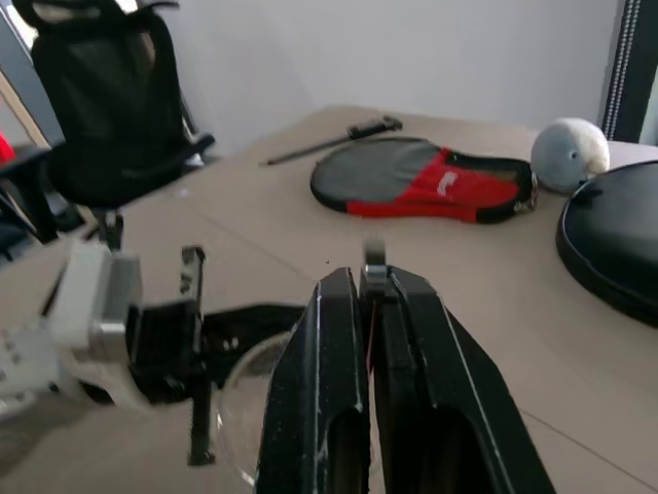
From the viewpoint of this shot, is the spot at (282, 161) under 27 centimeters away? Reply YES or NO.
NO
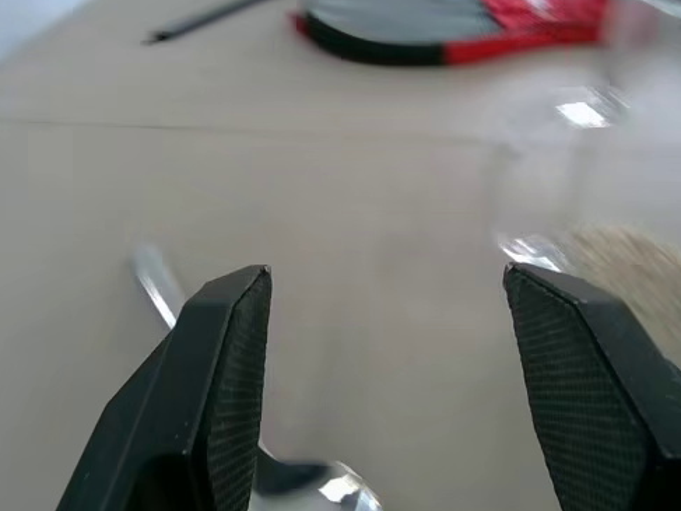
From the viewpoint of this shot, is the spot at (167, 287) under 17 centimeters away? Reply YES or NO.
NO
